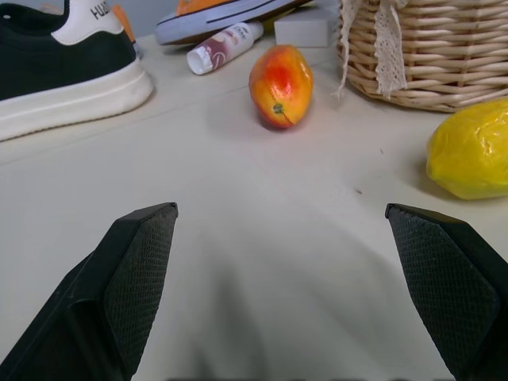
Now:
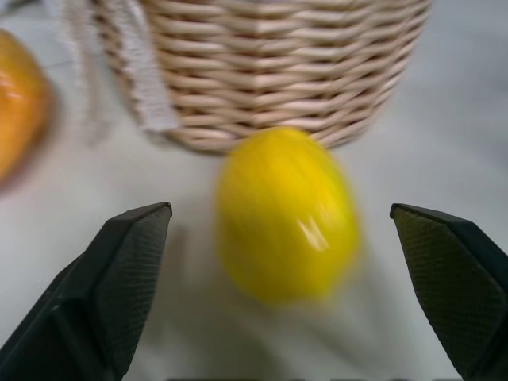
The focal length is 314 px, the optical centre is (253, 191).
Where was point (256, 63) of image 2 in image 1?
[471, 37]
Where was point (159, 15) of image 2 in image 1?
[407, 17]
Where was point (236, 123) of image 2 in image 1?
[444, 84]
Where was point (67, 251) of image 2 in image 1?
[344, 154]
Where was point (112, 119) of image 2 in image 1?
[341, 95]
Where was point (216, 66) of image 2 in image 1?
[439, 44]
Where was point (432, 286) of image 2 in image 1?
on the gripper
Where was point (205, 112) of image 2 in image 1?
[423, 78]
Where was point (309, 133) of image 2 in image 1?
[499, 89]
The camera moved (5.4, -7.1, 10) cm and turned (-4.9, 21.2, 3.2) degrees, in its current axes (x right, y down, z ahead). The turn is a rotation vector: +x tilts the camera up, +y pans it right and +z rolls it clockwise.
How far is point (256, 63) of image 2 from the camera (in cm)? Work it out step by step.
Same point in image 1: (471, 37)
Lens distortion: small
Without the rotation = (471, 37) rotated by (4.9, -21.2, -3.2) degrees = (326, 22)
Shift in x = 326 - 256 = 70 px
Pixels from centre = 326 - 253 = 73 px
Depth = (focal length * move right - pixels from centre * move ahead) / shift = (314 * 5.4 - 73 * 10) / 70 = (1695.6 - 730) / 70 = 965.6 / 70 = 13.8 cm
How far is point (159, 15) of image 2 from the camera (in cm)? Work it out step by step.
Same point in image 1: (407, 17)
Lens distortion: small
Without the rotation = (407, 17) rotated by (4.9, -21.2, -3.2) degrees = (274, -6)
Shift in x = 274 - 159 = 115 px
Pixels from centre = 274 - 253 = 21 px
Depth = (focal length * move right - pixels from centre * move ahead) / shift = (314 * 5.4 - 21 * 10) / 115 = (1695.6 - 210) / 115 = 1485.6 / 115 = 12.9 cm
